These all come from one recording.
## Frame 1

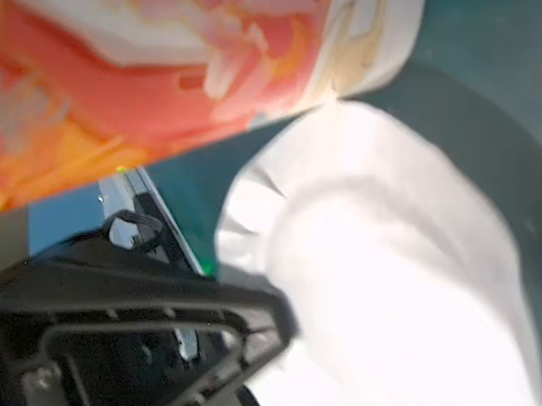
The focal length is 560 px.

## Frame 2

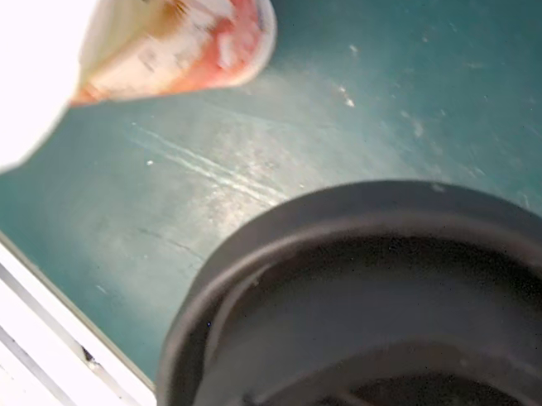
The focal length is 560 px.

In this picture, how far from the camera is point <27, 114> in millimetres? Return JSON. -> {"result_mm": 148}
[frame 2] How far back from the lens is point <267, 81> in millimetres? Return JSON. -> {"result_mm": 317}
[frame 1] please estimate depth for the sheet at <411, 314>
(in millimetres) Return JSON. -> {"result_mm": 132}
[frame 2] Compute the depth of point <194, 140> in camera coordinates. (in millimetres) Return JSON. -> {"result_mm": 337}
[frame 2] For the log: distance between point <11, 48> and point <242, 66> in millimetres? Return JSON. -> {"result_mm": 149}
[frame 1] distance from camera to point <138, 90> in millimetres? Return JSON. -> {"result_mm": 86}
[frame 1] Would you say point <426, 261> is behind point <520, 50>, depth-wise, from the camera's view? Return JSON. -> {"result": true}
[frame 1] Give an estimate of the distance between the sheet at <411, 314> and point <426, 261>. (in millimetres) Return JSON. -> {"result_mm": 15}
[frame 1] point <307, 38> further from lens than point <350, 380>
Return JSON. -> {"result": false}
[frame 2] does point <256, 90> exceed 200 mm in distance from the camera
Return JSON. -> {"result": true}
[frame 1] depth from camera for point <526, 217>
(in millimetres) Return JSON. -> {"result_mm": 97}
